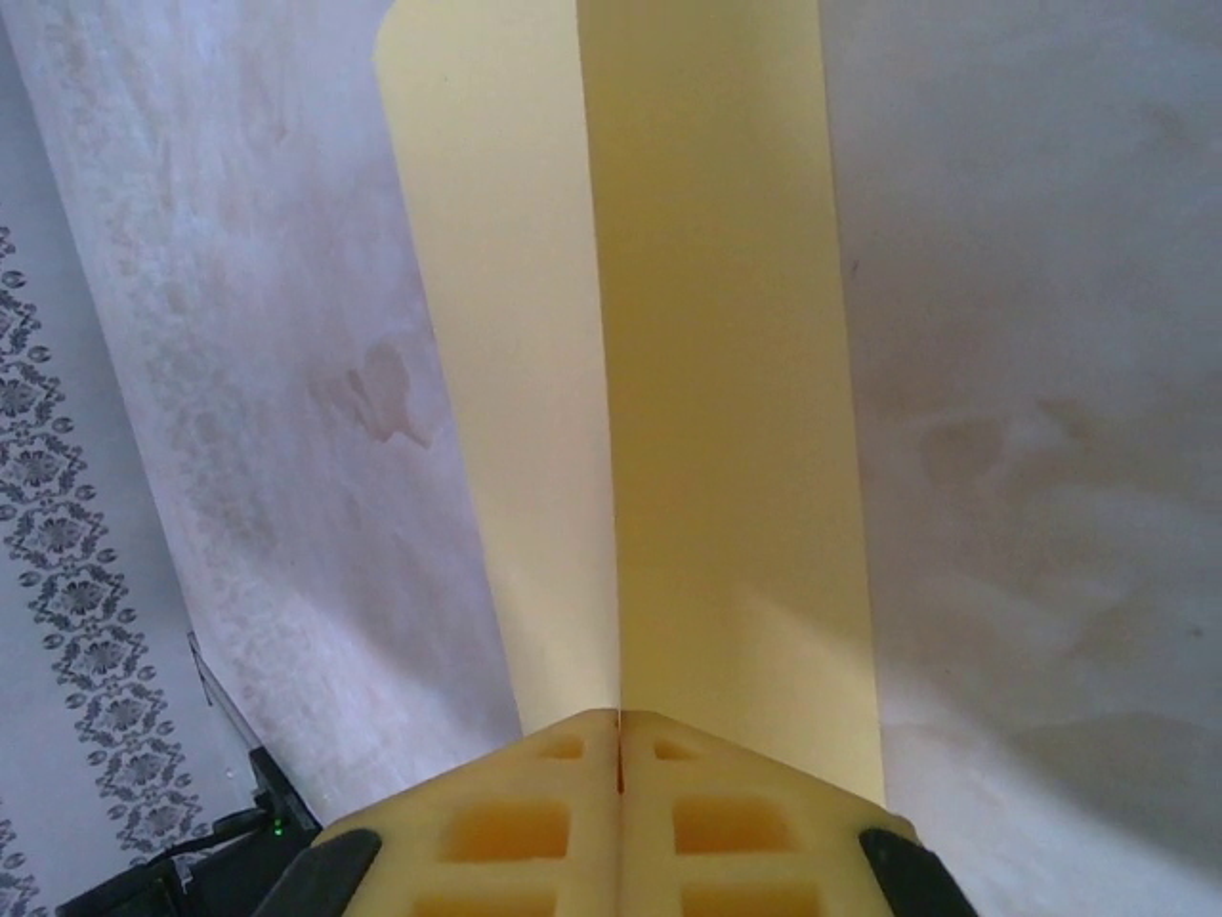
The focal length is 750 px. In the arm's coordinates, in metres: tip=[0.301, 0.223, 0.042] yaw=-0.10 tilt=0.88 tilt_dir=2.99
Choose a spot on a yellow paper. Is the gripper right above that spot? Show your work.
Yellow paper: pixel (707, 285)
Where the gripper would land: (736, 676)
Gap right in the image ≈ -0.011 m
Gap up in the image ≈ 0.052 m
Image right, in the arm's axes = (cos(yaw), sin(yaw)) = (cos(-0.10), sin(-0.10)) = (0.995, -0.100)
Image up, in the arm's axes = (-sin(yaw), cos(yaw)) = (0.100, 0.995)
Move = gap right × image right + gap up × image up = -0.011 × (0.995, -0.100) + 0.052 × (0.100, 0.995) = (-0.006, 0.053) m
Target = tip + move = (0.301, 0.223) + (-0.006, 0.053) = (0.295, 0.276) m
Distance to move = √((-0.006)² + 0.053²) = 0.053 m
Lined up (within 0.02 m)? 0.053 ≥ 0.02, so no
